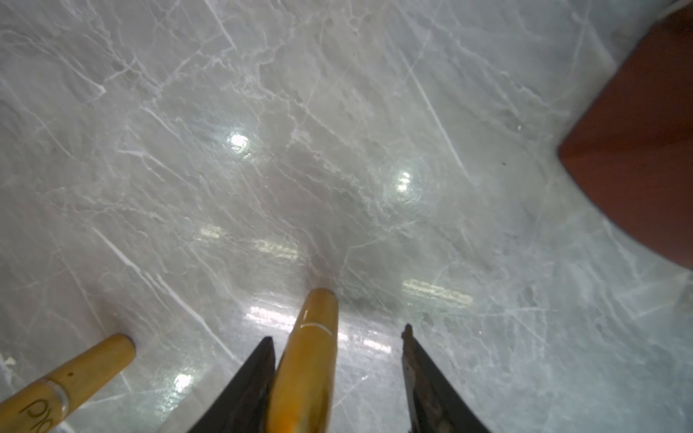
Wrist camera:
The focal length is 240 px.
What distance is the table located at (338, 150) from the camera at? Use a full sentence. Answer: The camera sees the table located at (338, 150) at a depth of 0.118 m.
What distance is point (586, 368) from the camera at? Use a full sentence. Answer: The camera sees point (586, 368) at a depth of 0.122 m.
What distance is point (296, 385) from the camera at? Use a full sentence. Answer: The camera sees point (296, 385) at a depth of 0.066 m.
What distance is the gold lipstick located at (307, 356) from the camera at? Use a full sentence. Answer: The camera sees the gold lipstick located at (307, 356) at a depth of 0.076 m.
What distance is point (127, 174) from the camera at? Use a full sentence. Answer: The camera sees point (127, 174) at a depth of 0.124 m.
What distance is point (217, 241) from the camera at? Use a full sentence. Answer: The camera sees point (217, 241) at a depth of 0.125 m.
